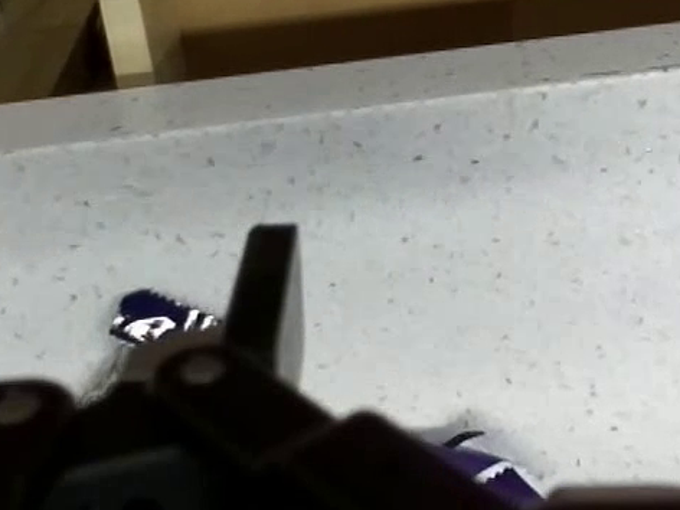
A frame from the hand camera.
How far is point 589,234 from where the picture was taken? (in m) 0.316
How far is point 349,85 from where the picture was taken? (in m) 0.304
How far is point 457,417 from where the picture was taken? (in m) 0.349
